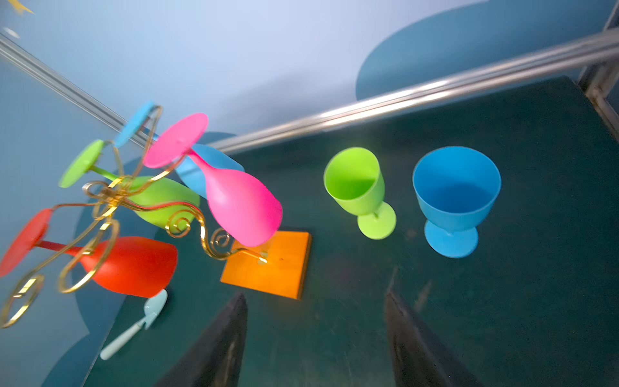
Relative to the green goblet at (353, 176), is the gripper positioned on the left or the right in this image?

left

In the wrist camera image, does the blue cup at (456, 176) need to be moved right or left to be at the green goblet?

left

